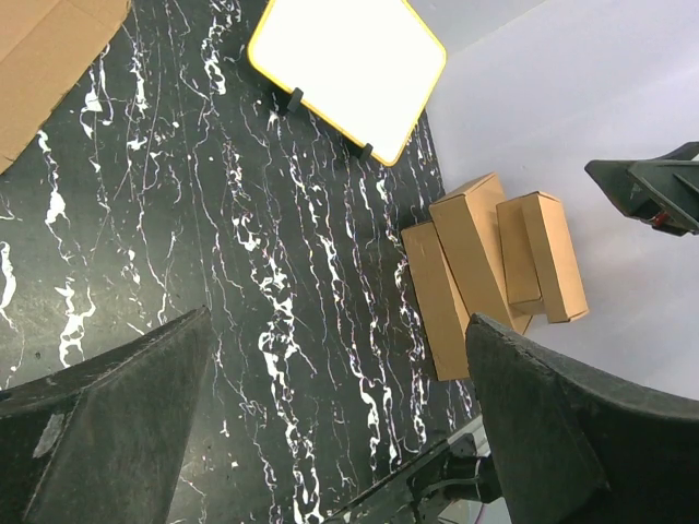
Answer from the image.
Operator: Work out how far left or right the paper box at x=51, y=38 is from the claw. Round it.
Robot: left by 25 cm
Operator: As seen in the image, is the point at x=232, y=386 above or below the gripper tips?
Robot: below
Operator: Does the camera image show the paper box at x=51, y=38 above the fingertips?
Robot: yes
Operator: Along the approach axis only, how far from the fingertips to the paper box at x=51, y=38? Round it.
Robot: 31 cm
